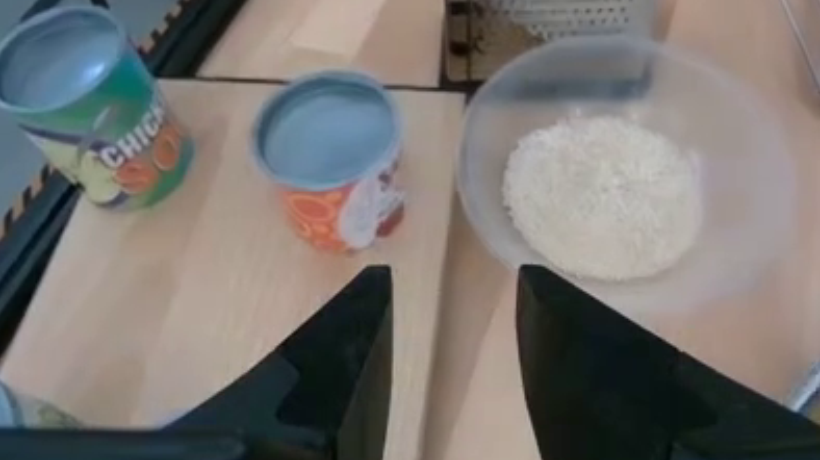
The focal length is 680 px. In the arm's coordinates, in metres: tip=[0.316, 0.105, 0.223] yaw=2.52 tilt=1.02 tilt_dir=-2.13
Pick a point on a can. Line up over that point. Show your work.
Can: at (65, 75)
Going straight down, the gripper lands: below the image
Error right in the image ≈ -0.169 m
Error up in the image ≈ 0.171 m
Image right, in the arm's axes = (cos(yaw), sin(yaw)) = (cos(2.52), sin(2.52)) = (-0.813, 0.582)
Image up, in the arm's axes = (-sin(yaw), cos(yaw)) = (-0.582, -0.813)
Move = error right * image right + error up * image up = -0.169 * (-0.813, 0.582) + 0.171 * (-0.582, -0.813) = (0.038, -0.237) m
New position = tip + move = (0.316, 0.105) + (0.038, -0.237) = (0.354, -0.132) m
Length of the move = sqrt(0.038^2 + (-0.237)^2) = 0.240 m
Lined up already (within 0.02 m)? 0.240 >= 0.02, so no
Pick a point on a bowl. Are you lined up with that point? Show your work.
Bowl: at (625, 75)
Going straight down, the gripper lands: below the image
Error right in the image ≈ 0.104 m
Error up in the image ≈ 0.224 m
Image right, in the arm's axes = (cos(yaw), sin(yaw)) = (cos(2.52), sin(2.52)) = (-0.813, 0.582)
Image up, in the arm's axes = (-sin(yaw), cos(yaw)) = (-0.582, -0.813)
Move = error right * image right + error up * image up = 0.104 * (-0.813, 0.582) + 0.224 * (-0.582, -0.813) = (-0.215, -0.122) m
New position = tip + move = (0.316, 0.105) + (-0.215, -0.122) = (0.101, -0.017) m
Length of the move = sqrt((-0.215)^2 + (-0.122)^2) = 0.247 m
Lined up (within 0.02 m)? 0.247 >= 0.02, so no
